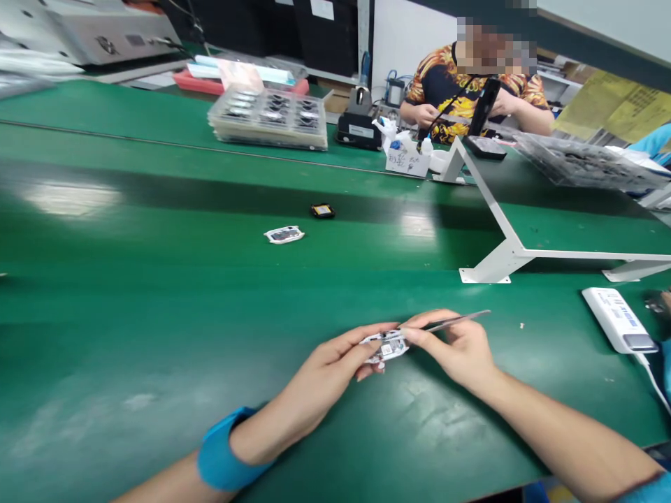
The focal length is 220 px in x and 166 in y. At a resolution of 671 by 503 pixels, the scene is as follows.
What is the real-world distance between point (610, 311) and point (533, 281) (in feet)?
0.47

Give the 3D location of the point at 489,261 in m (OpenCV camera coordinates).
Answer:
(0.233, 0.021, 0.293)

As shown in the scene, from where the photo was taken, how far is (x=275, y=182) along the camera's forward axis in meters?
0.56

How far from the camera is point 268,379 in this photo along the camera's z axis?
0.29m

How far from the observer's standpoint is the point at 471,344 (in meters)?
0.20

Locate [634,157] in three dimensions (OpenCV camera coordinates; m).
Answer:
(0.905, -0.413, 0.392)

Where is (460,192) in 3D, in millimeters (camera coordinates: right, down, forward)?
(327, -223, 543)

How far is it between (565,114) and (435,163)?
13.16 inches

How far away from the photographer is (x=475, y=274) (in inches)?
13.04

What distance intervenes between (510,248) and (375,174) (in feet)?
1.49

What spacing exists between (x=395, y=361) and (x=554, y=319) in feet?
0.92

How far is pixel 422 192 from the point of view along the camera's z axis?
542 millimetres

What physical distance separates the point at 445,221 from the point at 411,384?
1.340 feet

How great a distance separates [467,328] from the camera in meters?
0.20

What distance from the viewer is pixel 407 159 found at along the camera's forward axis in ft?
1.81

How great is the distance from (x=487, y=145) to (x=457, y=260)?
1.121ft

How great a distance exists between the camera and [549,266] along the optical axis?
33.0 cm

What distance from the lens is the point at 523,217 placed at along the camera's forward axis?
0.25 meters
